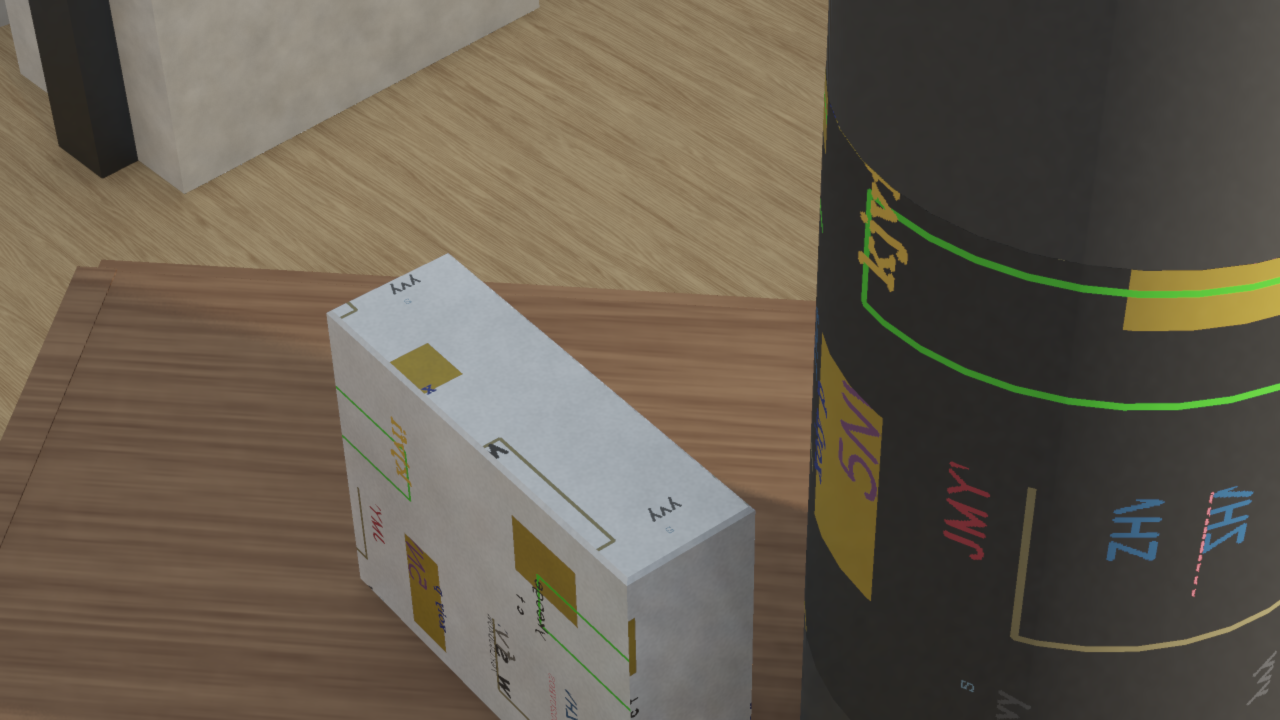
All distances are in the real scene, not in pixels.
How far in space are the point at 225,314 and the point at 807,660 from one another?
18.9cm

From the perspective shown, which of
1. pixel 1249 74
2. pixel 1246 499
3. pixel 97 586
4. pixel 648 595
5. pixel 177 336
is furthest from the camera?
pixel 177 336

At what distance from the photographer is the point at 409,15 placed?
2840mm

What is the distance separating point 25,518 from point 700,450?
5.60 inches

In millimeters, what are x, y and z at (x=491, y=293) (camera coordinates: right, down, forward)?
(-27, -12, 463)

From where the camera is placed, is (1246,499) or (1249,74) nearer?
(1249,74)

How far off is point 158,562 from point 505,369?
0.351 feet

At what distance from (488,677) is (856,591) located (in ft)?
0.316

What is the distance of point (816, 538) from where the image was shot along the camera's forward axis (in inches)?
16.50

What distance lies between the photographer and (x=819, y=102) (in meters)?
2.842

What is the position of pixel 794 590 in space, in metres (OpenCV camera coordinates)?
(0.031, 0.046, 0.504)

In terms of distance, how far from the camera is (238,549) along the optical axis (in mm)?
515

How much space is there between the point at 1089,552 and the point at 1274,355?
4.2 centimetres

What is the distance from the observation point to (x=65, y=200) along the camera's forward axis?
8.948 ft

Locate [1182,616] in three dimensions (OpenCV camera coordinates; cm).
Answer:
(8.2, 3.9, 38.0)

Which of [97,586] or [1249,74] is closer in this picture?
[1249,74]

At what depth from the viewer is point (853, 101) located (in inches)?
13.85

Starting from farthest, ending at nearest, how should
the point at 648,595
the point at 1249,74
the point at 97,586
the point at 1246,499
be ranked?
the point at 97,586, the point at 648,595, the point at 1246,499, the point at 1249,74

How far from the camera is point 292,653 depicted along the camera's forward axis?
493 millimetres

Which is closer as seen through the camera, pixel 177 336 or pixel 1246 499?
pixel 1246 499

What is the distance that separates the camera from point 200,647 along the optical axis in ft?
1.624

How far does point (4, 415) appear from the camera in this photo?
246.8cm

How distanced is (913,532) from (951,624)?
1.7 centimetres
